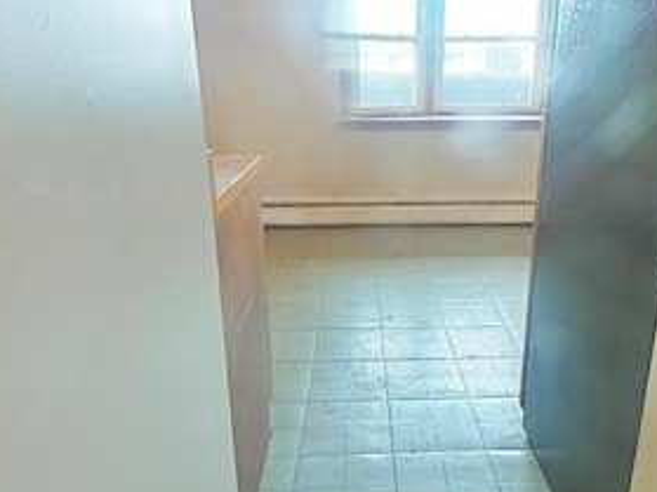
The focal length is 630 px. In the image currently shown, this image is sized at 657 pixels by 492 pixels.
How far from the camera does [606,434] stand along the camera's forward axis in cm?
139

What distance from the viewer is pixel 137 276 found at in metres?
0.93

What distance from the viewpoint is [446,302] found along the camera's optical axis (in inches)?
130

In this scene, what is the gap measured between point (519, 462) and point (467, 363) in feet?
2.27

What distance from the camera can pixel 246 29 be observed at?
14.2ft

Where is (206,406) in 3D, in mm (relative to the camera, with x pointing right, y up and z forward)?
(-236, -322, 1278)

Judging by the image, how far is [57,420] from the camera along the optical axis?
69 centimetres

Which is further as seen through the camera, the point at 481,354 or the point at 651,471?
the point at 481,354

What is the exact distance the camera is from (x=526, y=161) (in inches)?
177

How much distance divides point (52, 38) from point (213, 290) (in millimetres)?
742

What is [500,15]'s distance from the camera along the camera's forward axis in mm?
4298

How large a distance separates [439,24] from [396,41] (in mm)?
315

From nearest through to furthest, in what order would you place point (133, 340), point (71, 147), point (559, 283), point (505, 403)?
1. point (71, 147)
2. point (133, 340)
3. point (559, 283)
4. point (505, 403)

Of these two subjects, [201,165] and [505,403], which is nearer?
[201,165]

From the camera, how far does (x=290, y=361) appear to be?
9.06ft

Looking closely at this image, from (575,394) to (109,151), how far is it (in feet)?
4.32

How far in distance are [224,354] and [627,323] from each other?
90 centimetres

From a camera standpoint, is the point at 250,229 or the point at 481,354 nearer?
the point at 250,229

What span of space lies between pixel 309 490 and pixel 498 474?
1.96ft

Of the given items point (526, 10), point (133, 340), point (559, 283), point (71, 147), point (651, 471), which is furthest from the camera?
point (526, 10)

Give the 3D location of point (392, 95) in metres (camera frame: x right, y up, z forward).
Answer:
(0.49, 1.09, 4.53)

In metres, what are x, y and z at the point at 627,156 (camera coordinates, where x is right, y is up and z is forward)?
(0.63, 0.19, 1.26)

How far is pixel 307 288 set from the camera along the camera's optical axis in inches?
141
